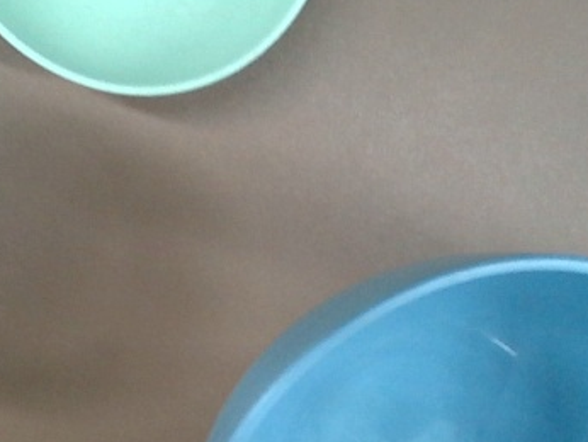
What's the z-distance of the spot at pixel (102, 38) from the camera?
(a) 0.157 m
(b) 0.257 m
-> b
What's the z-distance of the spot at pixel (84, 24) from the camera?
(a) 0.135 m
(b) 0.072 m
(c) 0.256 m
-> c
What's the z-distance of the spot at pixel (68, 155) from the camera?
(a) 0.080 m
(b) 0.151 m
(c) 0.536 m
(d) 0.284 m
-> d
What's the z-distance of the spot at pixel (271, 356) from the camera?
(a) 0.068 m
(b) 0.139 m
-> b
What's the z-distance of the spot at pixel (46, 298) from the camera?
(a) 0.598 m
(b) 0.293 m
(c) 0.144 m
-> b
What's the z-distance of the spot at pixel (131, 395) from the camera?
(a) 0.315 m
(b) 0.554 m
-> a
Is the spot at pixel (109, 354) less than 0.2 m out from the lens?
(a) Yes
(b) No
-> b
